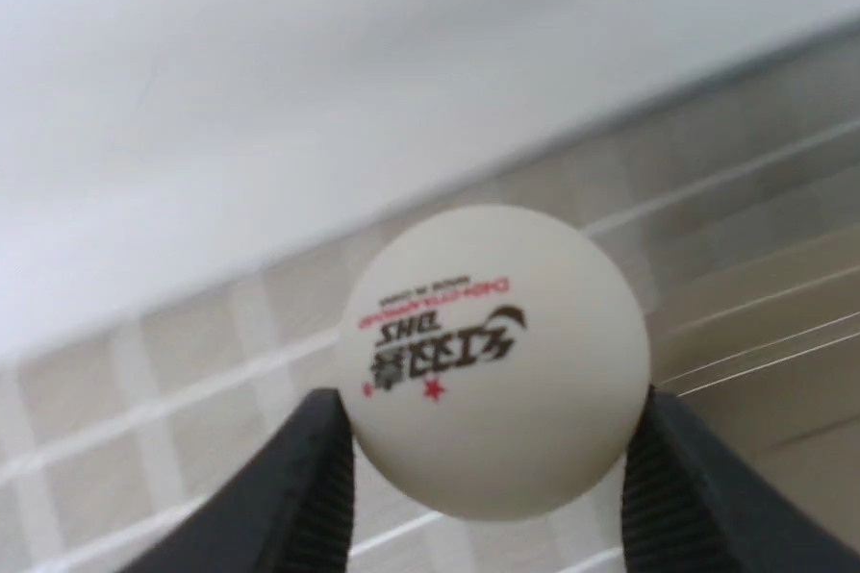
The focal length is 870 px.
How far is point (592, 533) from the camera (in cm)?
31.7
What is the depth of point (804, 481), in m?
0.310
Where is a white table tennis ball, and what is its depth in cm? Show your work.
Pixel: (492, 350)
Edges: (481, 206), (506, 518)
Apparent size = √((506 − 481)² + (518 − 206)²) = 313 px
Actual size ≈ 3.8 cm
Depth = focal length × actual size / apparent size = 870 × 3.8 / 313 = 10.6 cm
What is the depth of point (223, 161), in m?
0.301
